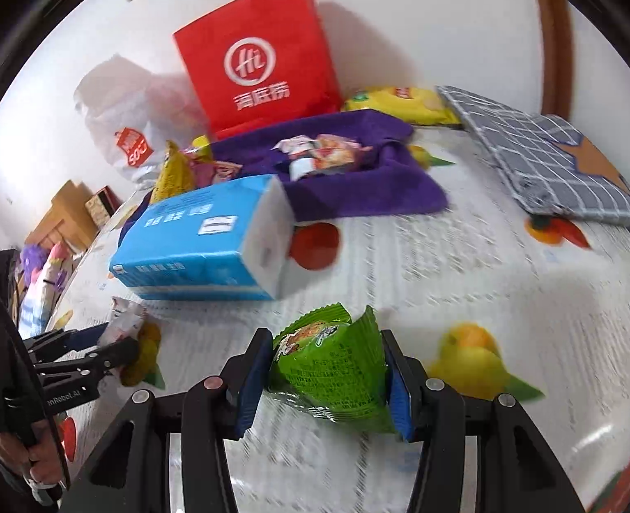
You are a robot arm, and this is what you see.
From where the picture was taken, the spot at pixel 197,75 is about 12.2 in away.
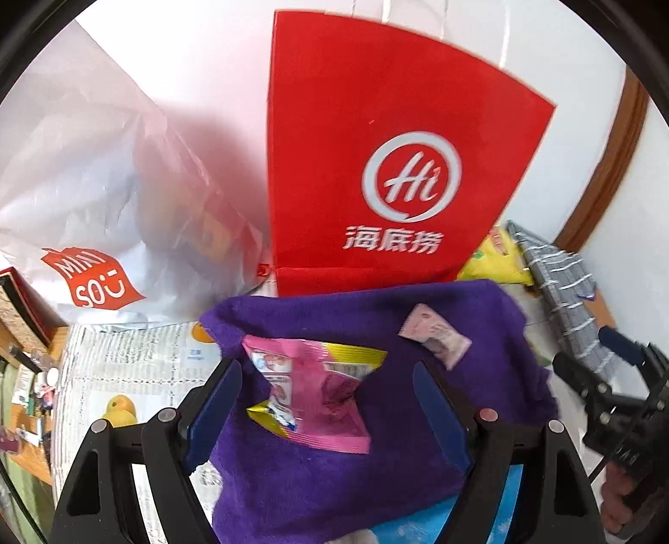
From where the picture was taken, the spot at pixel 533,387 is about 8.4 in away.
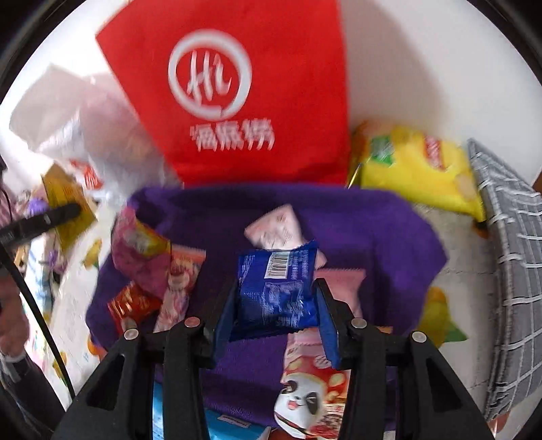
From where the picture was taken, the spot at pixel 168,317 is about 6.5 in away.
